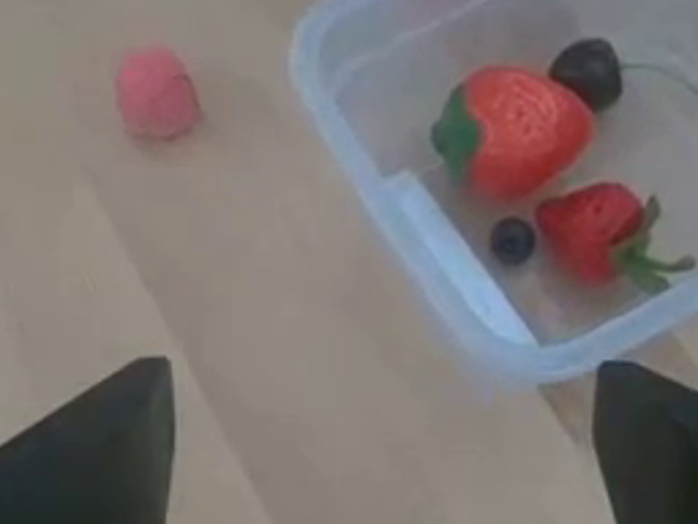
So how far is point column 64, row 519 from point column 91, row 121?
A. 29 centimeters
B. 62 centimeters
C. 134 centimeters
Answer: A
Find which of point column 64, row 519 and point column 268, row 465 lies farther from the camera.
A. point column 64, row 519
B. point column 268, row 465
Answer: B
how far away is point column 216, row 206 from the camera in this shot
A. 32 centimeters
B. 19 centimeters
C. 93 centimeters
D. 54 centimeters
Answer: A
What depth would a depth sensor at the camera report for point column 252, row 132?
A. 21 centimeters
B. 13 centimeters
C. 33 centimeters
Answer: C
